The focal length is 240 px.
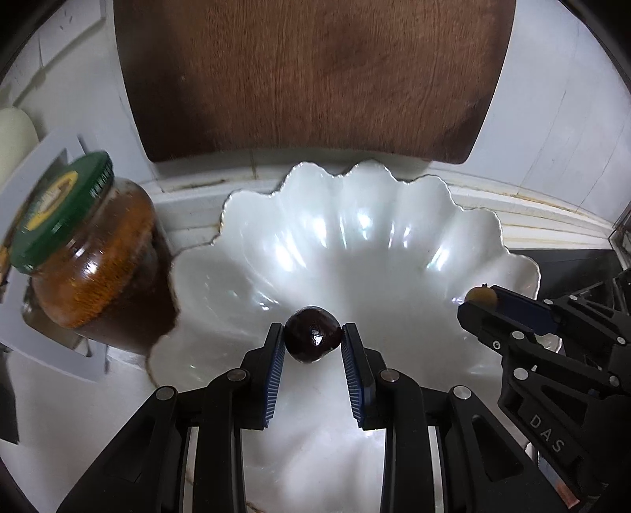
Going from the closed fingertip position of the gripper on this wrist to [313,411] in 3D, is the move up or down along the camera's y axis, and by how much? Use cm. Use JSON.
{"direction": "down", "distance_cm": 6.3}

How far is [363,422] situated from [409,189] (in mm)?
196

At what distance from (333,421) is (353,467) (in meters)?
0.04

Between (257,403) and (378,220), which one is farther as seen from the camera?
(378,220)

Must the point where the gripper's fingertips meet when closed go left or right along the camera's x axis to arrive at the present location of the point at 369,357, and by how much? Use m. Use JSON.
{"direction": "right", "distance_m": 0.022}

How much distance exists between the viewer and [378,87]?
12.0cm

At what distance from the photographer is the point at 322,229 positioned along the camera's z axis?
20.5 centimetres

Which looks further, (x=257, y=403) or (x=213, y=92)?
(x=213, y=92)

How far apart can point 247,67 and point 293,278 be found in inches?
6.21

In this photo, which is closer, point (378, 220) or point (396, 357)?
point (396, 357)

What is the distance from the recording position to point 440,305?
191mm

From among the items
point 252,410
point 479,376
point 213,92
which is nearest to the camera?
point 252,410

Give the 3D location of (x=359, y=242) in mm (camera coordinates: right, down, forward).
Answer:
(42, -23, 216)

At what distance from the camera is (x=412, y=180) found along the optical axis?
0.20 metres

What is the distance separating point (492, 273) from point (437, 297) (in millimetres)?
59

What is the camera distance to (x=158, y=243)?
0.399 ft

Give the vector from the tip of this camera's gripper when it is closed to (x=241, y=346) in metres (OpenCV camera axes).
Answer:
(-0.049, 0.019, 0.025)

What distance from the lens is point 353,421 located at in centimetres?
14.2

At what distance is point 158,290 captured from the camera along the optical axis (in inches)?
4.80

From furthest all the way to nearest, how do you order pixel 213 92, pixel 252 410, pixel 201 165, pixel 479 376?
pixel 201 165 > pixel 479 376 > pixel 213 92 > pixel 252 410

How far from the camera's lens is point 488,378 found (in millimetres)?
144

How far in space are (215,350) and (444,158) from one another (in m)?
0.22

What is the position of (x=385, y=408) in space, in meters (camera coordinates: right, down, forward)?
(0.023, 0.043, 0.064)

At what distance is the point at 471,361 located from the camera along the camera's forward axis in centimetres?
15.8

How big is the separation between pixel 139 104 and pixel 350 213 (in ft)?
0.64

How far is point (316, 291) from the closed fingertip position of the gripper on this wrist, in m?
0.07

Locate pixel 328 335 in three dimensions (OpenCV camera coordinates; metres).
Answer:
(0.007, 0.031, 0.109)
